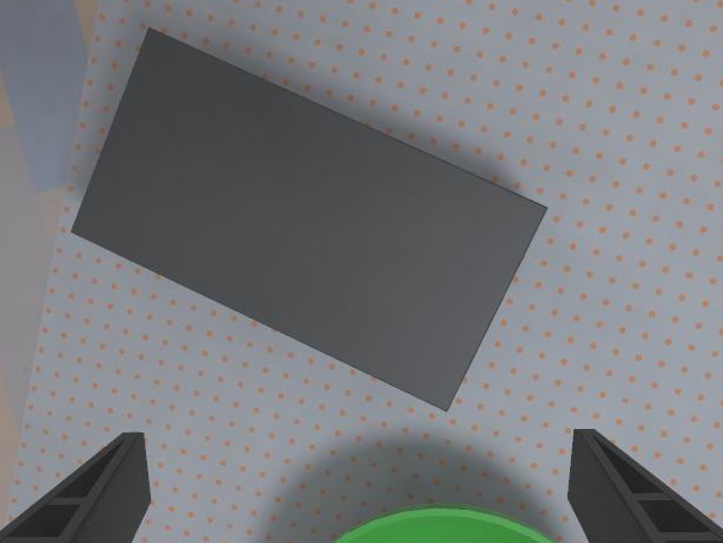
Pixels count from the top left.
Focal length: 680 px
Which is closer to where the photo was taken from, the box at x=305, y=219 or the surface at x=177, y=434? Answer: The box at x=305, y=219.
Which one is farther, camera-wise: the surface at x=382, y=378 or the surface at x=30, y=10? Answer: The surface at x=30, y=10.
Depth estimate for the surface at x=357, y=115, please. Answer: 30.9 cm.
